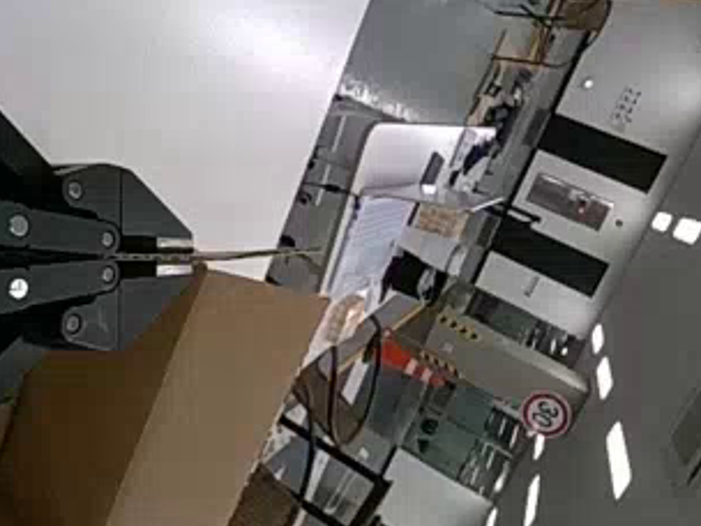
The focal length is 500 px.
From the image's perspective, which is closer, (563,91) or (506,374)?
(506,374)

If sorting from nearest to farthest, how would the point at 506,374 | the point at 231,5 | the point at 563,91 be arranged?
1. the point at 231,5
2. the point at 506,374
3. the point at 563,91

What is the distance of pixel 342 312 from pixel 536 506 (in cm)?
717.6

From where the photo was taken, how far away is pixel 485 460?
9.94 metres

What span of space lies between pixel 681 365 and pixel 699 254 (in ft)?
5.51

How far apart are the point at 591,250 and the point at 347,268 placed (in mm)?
9158

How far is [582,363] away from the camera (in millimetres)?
8749

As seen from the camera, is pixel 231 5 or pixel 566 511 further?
pixel 566 511

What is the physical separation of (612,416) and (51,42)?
6.51m

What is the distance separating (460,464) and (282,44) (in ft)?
35.68

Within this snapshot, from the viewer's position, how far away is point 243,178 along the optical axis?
0.47 m

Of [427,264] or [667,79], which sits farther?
[667,79]

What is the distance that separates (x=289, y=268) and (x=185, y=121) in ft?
7.47

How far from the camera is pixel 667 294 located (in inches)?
226.19

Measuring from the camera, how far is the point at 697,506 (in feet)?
10.06

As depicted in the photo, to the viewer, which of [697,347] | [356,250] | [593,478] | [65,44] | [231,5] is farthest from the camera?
[593,478]

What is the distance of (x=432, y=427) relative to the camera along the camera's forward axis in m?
10.30

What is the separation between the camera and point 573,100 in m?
8.78

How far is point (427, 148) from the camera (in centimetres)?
126.6

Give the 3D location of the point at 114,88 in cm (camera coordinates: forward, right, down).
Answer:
(31.1, -14.2, -10.6)

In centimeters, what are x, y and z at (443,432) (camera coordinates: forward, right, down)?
(1020.4, 194.2, 350.2)

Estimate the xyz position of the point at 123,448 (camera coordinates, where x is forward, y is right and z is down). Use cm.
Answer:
(25.5, -11.1, 9.1)

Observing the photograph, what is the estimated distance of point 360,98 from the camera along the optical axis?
8.094 ft
